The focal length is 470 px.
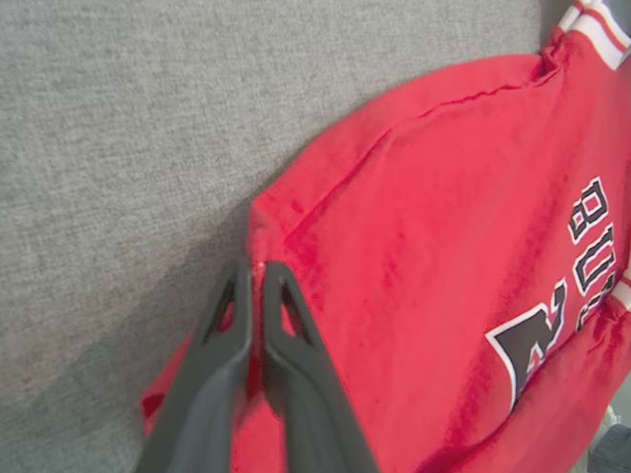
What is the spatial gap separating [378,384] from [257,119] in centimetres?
9.3

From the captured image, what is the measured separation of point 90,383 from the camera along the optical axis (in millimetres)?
96

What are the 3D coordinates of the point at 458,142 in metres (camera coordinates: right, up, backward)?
(0.054, 0.036, -0.191)

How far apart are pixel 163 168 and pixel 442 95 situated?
0.121 m

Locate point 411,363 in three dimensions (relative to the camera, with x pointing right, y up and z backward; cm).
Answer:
(3.3, -4.4, -16.7)

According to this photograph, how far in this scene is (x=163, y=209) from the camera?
110 millimetres

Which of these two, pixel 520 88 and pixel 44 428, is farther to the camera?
pixel 520 88

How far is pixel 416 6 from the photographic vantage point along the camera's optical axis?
0.189 meters

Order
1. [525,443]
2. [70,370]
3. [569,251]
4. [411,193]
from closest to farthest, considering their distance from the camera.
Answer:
[70,370] < [411,193] < [525,443] < [569,251]

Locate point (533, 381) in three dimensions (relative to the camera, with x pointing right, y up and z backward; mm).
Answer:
(99, -67, -227)

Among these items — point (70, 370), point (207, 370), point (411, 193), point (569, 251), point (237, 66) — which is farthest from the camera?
point (569, 251)

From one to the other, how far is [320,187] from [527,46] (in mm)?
172

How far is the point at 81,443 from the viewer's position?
0.308 ft

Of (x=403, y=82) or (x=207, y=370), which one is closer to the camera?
(x=207, y=370)

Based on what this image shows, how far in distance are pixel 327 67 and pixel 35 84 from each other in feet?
0.296

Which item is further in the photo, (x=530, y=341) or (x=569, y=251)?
(x=569, y=251)

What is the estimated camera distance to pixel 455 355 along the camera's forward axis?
0.615 feet

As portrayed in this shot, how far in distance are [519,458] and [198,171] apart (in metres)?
0.177

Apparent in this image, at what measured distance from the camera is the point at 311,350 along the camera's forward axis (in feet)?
0.255

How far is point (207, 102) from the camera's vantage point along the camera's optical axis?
0.394ft

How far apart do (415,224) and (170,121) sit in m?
0.096

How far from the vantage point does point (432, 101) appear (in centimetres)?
18.4

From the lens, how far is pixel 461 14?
0.211 m
